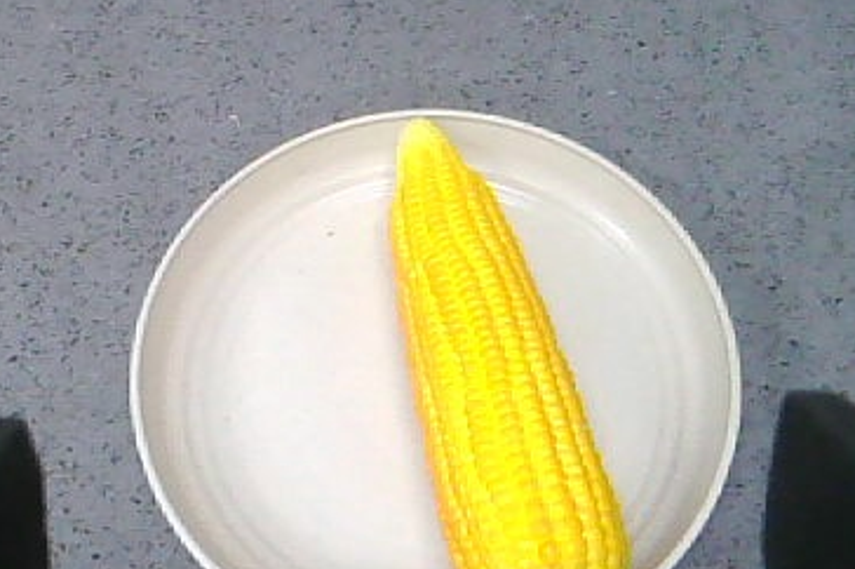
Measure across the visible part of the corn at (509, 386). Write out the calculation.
Physical size ≈ 4.7 cm
Edges: (422, 416), (569, 367)
Apparent size = √((569 - 422)² + (416 - 367)²) = 155 px
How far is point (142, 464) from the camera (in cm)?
35.4
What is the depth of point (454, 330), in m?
0.354
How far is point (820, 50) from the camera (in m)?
0.485
